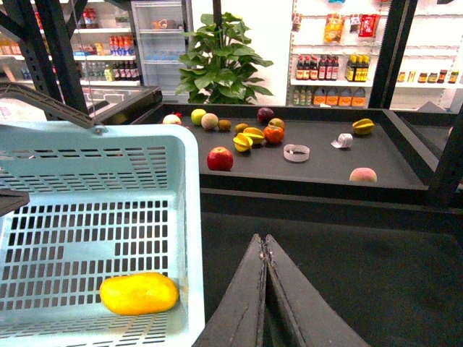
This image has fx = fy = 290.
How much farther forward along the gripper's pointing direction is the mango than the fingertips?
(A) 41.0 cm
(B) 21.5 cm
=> (B)
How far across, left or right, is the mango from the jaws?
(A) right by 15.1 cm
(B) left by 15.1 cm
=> (B)
